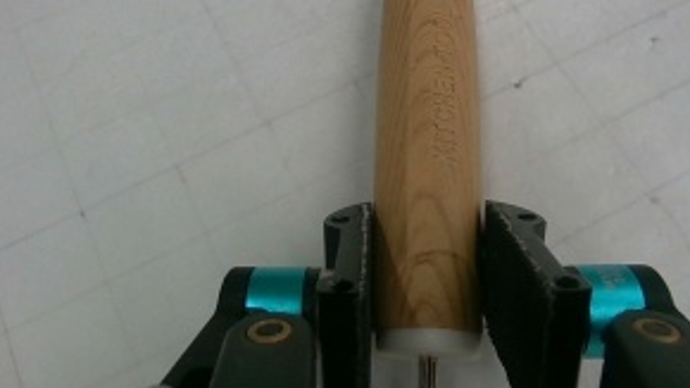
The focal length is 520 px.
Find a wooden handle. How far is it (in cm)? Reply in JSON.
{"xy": [427, 117], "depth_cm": 9.4}
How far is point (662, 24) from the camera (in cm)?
13.1
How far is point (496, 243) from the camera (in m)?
0.085
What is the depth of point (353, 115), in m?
0.126
